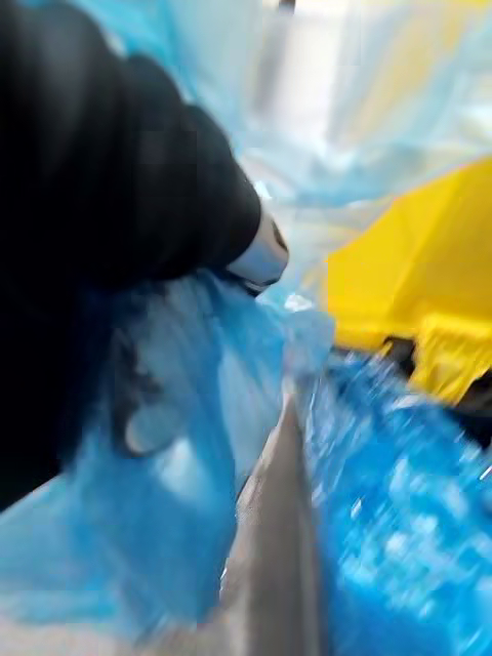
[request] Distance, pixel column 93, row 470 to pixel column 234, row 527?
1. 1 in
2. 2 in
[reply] 2
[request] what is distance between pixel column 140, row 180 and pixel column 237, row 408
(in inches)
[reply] 3 in
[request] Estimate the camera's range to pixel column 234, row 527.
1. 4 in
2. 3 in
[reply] 1
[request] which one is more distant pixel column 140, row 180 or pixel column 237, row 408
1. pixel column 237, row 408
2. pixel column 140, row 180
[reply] 1
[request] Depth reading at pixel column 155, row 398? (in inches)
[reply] 4 in
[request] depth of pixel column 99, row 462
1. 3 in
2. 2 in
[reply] 1
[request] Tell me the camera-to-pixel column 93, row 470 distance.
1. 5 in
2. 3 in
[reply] 2
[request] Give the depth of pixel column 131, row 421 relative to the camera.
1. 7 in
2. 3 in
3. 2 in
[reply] 2
